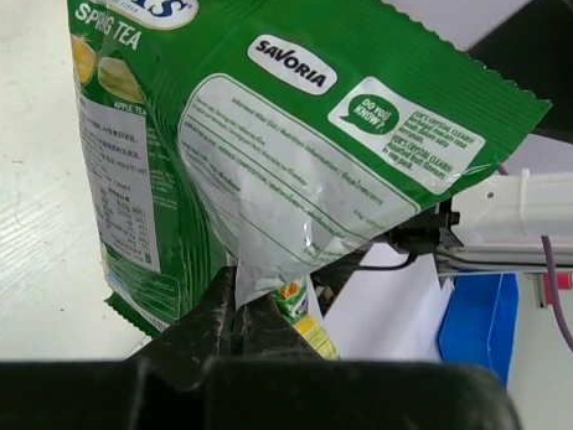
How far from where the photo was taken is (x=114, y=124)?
0.134 meters

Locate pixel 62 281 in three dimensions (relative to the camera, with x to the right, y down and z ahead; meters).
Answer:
(-0.146, 0.044, 0.308)

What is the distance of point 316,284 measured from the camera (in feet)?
1.902

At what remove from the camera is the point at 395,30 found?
0.106 metres

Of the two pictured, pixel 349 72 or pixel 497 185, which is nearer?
pixel 349 72

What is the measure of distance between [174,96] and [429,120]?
0.060 m

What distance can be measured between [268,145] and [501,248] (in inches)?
31.81

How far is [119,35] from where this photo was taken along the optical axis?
123 mm

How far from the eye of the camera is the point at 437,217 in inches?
19.89

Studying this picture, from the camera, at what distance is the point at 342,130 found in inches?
4.23

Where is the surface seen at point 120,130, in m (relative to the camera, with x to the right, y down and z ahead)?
(-0.046, -0.024, 0.134)

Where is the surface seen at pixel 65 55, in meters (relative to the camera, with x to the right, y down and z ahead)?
(-0.146, -0.105, 0.314)

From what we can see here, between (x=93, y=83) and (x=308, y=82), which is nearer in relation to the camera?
(x=308, y=82)

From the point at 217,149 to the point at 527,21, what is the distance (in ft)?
0.443

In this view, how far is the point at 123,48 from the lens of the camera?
0.123 meters

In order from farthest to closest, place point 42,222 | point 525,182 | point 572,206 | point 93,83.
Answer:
point 525,182
point 572,206
point 42,222
point 93,83

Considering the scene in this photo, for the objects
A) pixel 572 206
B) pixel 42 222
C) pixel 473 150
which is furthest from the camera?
pixel 572 206

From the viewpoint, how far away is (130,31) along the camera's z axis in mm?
122

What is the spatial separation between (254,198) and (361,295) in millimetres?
581

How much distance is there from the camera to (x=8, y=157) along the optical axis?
11.10 inches

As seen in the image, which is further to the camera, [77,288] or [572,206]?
[572,206]

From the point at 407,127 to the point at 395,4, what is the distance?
2.239 ft

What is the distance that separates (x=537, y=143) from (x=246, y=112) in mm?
741
